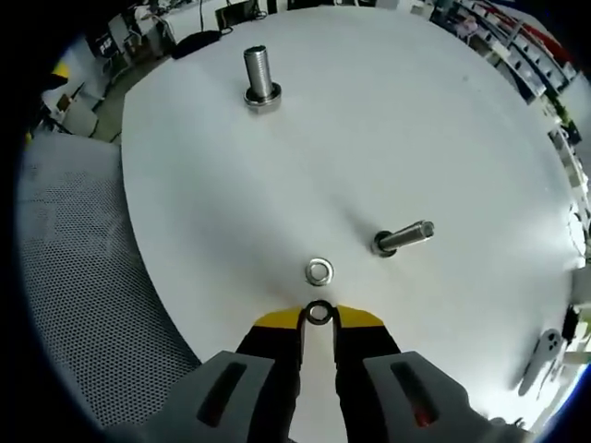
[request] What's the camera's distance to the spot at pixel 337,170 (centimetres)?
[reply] 15.5 centimeters
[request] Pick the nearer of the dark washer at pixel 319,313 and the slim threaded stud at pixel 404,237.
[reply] the slim threaded stud
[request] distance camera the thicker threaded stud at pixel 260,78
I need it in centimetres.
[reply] 13.2 centimeters
